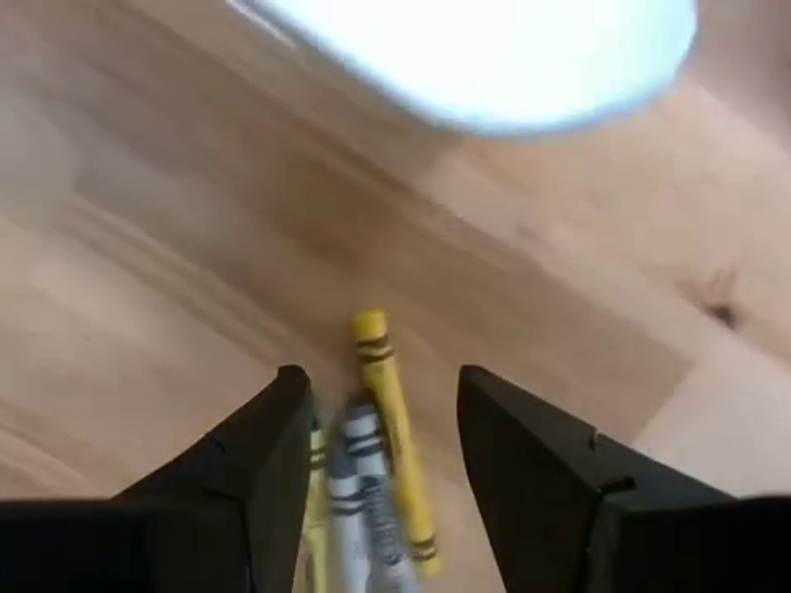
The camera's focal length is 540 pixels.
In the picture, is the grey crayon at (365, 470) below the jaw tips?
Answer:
yes
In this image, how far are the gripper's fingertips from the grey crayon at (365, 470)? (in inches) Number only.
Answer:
2.1
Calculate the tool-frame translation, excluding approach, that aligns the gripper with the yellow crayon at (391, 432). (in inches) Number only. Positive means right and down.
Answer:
(0.1, 1.3)
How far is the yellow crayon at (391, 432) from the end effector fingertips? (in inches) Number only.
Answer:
1.8
